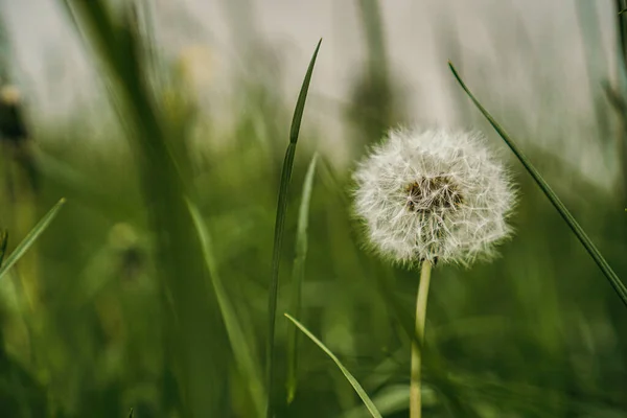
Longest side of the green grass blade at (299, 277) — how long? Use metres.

0.070 m

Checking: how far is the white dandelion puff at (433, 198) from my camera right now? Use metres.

0.247 m

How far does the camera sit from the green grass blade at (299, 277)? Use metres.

0.244 m

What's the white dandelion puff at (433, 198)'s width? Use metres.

0.046 m

